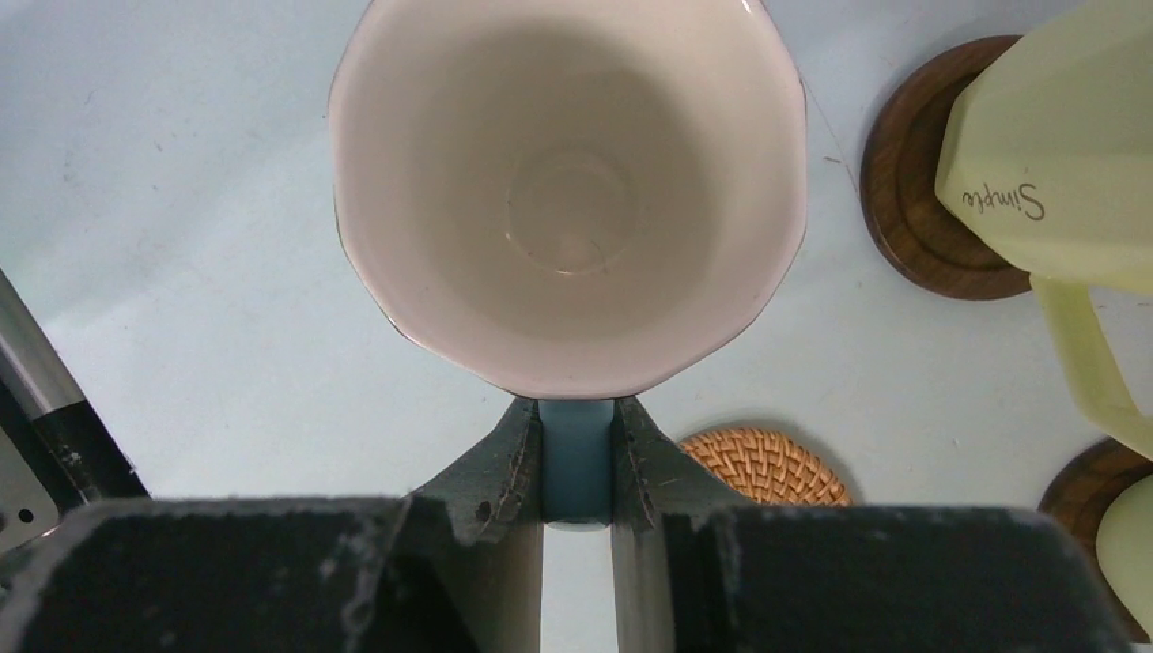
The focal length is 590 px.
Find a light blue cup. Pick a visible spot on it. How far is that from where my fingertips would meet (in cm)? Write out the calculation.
Where the fingertips would meet: at (579, 396), depth ≈ 14.9 cm
Light blue cup: at (569, 184), depth ≈ 13.9 cm
Ahead = object depth − fingertip depth = 13.9 − 14.9 = -1.0 cm
Right of the fingertips ≈ -0.2 cm
Down from the fingertips ≈ -5.1 cm
Distance = √(ahead² + right² + down²) = √((-1.0)² + (-0.2)² + (-5.1)²) = 5.2 cm
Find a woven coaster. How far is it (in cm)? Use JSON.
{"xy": [762, 465], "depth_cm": 22.7}
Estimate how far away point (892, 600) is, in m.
0.031
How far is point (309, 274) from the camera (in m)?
0.225
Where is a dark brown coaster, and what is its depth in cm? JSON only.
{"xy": [925, 218], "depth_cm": 20.6}
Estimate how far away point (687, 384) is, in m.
0.227
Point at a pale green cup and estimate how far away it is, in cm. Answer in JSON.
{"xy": [1047, 129], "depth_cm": 13.6}
